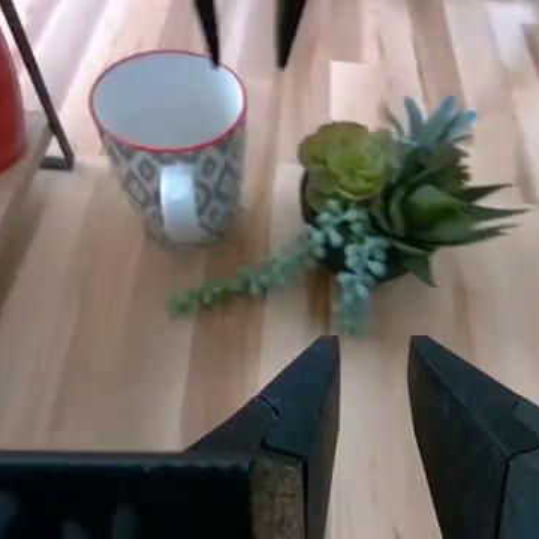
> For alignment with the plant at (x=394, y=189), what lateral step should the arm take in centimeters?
2.3 to the right
